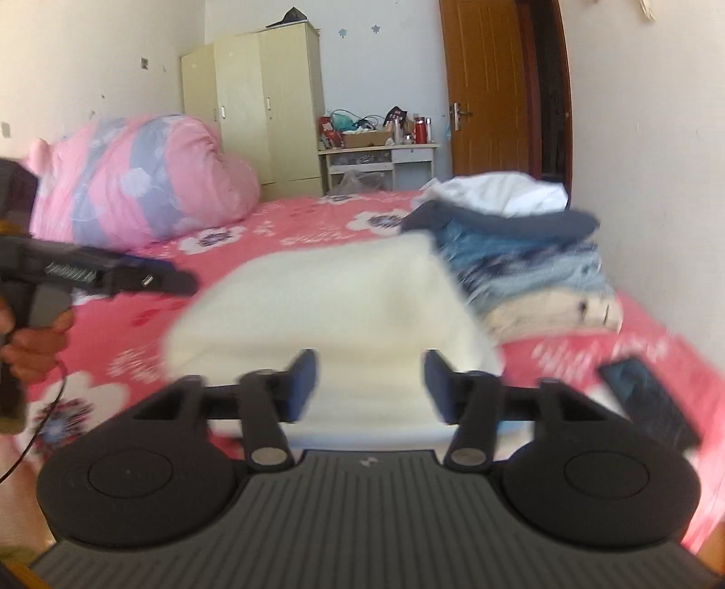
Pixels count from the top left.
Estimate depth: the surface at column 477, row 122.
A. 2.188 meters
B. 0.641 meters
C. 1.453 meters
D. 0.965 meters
A

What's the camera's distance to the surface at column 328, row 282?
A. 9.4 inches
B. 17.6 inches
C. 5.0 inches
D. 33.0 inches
A

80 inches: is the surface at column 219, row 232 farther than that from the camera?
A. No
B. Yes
A

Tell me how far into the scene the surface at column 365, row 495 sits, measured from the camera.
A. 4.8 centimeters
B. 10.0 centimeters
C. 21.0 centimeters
A

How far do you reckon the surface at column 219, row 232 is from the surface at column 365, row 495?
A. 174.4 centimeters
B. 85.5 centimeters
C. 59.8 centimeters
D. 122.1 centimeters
D

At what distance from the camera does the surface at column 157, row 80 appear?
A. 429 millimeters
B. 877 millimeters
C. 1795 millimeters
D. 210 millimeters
C

